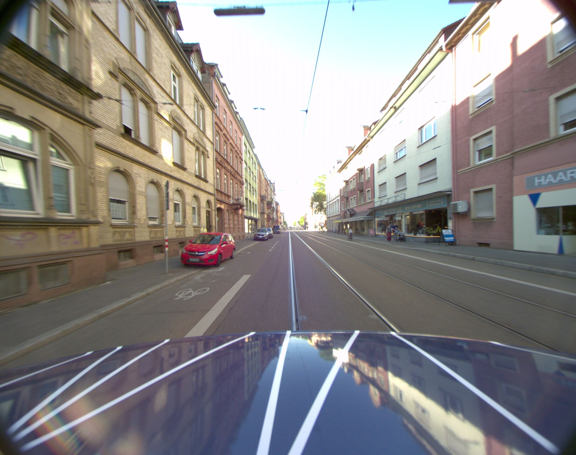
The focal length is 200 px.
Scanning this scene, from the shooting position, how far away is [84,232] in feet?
18.2

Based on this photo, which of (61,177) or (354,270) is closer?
(61,177)

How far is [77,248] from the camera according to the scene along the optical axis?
212 inches

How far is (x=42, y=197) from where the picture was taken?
15.4 ft

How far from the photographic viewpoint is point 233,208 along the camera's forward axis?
23046 millimetres

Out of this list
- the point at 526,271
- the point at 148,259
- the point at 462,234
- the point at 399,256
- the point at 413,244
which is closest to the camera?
the point at 526,271

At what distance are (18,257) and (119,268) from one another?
3.80 metres

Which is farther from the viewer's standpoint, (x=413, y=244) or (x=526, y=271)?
(x=413, y=244)

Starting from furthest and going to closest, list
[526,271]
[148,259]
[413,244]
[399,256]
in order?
[413,244], [399,256], [148,259], [526,271]

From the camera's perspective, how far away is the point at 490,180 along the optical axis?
11.3m

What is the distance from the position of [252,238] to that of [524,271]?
88.0 feet

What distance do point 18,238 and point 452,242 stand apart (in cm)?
1904

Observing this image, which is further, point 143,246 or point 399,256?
point 399,256

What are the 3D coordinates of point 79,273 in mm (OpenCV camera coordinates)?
(-5440, 1129, 5238)

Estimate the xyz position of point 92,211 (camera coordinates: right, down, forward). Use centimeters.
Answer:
(-561, -53, 576)

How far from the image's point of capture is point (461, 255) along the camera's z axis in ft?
34.2

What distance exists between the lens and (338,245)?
18.0 meters

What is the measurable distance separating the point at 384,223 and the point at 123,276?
87.0ft

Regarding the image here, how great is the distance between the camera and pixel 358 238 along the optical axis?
88.2 feet

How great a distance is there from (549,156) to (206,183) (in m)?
19.4

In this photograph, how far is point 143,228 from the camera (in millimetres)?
9272

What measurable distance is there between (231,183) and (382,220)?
61.8 ft

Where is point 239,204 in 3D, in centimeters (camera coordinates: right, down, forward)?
(-556, -290, 2282)
